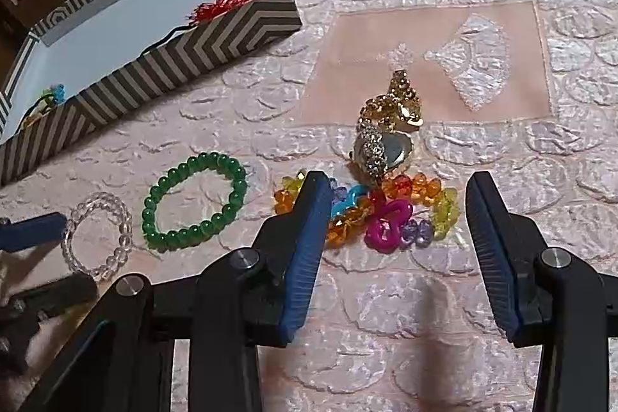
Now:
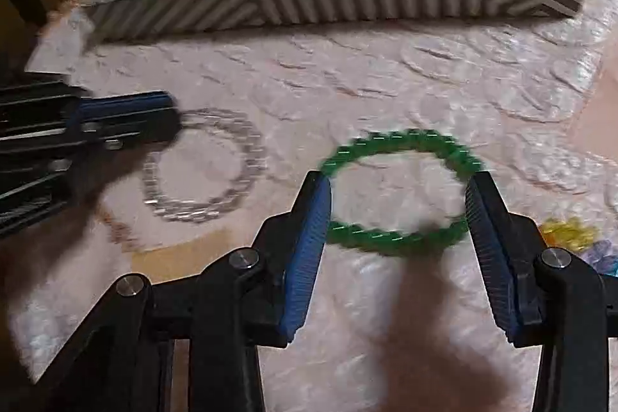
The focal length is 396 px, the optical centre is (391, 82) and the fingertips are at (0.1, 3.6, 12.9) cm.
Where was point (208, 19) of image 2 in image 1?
[61, 138]
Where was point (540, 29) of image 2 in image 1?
[273, 49]
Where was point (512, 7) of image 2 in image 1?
[248, 44]
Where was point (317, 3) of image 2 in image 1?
[121, 98]
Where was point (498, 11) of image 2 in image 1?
[240, 51]
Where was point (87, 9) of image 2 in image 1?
out of view
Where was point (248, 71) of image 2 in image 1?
[94, 164]
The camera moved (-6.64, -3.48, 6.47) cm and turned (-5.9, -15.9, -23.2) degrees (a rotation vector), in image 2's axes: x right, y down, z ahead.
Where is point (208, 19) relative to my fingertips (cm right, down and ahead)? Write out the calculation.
Same point in image 1: (61, 138)
Lens distortion: too large to triangulate
Estimated depth ≈ 21.6 cm
Right of the camera ≈ -10.9 cm
Down from the camera ≈ -3.8 cm
Offset = (right, down, depth) - fingertips = (-10.9, -3.8, 21.6) - (0.1, 3.6, 12.9) = (-11.0, -7.4, 8.7) cm
Between the fingers? no
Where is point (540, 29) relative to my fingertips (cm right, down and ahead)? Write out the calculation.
Same point in image 1: (273, 49)
Lens distortion: too large to triangulate
Estimated depth ≈ 19.7 cm
Right of the camera ≈ 7.9 cm
Down from the camera ≈ -2.8 cm
Offset = (right, down, depth) - fingertips = (7.9, -2.8, 19.7) - (0.1, 3.6, 12.9) = (7.8, -6.4, 6.8) cm
Between the fingers? no
